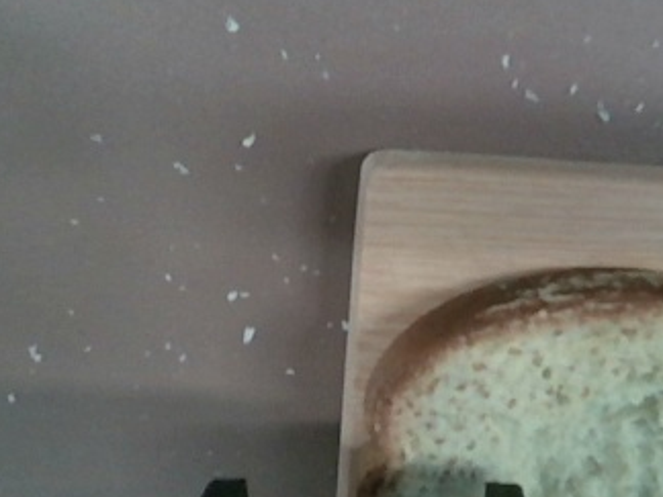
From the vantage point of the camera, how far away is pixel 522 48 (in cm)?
16.1

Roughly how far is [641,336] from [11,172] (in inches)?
5.30

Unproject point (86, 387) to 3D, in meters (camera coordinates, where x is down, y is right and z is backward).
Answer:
(0.032, -0.055, -0.188)

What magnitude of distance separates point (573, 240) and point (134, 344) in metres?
0.100

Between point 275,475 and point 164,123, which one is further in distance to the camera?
point 275,475

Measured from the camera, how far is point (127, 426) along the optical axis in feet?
0.627

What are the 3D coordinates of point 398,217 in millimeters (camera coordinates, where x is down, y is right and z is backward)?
(-6, 14, -161)

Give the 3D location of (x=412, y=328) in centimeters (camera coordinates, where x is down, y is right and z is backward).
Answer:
(1.7, 1.7, -16.5)

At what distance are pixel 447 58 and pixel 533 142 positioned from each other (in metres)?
0.026

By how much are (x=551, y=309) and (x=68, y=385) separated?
0.360 ft

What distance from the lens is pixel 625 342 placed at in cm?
15.8

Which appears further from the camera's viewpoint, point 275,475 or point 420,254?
point 275,475

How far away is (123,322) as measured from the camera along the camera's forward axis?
18.2 centimetres

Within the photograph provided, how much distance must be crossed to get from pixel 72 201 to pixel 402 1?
0.081m

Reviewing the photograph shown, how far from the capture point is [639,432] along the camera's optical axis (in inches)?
6.39

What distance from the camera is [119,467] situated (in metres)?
0.195

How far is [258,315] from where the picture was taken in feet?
0.596

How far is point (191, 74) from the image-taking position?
0.539ft

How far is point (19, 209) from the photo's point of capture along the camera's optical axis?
0.571 feet

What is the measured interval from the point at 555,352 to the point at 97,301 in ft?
0.327
